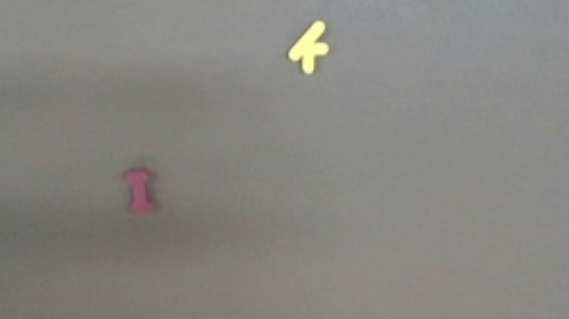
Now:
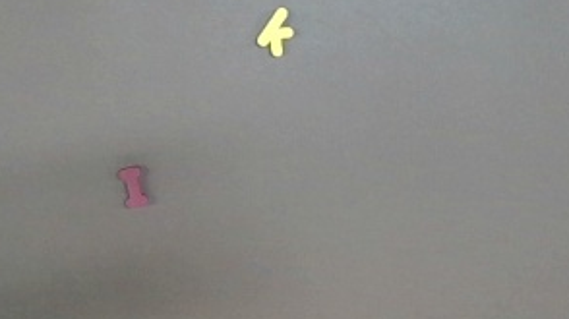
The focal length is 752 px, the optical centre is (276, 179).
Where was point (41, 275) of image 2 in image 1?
[34, 268]
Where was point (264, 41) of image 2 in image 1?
[295, 55]
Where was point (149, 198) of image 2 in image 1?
[155, 203]
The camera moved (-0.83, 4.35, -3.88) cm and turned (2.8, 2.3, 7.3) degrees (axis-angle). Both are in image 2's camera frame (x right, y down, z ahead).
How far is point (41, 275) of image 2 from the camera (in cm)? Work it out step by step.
Match in image 1: (34, 268)
Lens distortion: small
Corrected for the turn = (34, 268) rotated by (-2.8, -2.3, -7.3) degrees = (14, 340)
Shift in y = 340 - 275 = 65 px
Pixels from centre = 340 - 179 = 161 px
Depth = (focal length * move down - pixels from centre * move ahead) / shift = (752 * 4.35 - 161 * (-3.88)) / 65 = (3271.2 - (-624.68)) / 65 = 3895.88 / 65 = 59.9 cm
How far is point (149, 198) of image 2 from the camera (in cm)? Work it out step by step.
Match in image 1: (155, 203)
Lens distortion: small
Corrected for the turn = (155, 203) rotated by (-2.8, -2.3, -7.3) degrees = (130, 257)
Shift in y = 257 - 198 = 59 px
Pixels from centre = 257 - 179 = 78 px
Depth = (focal length * move down - pixels from centre * move ahead) / shift = (752 * 4.35 - 78 * (-3.88)) / 59 = (3271.2 - (-302.64)) / 59 = 3573.84 / 59 = 60.6 cm
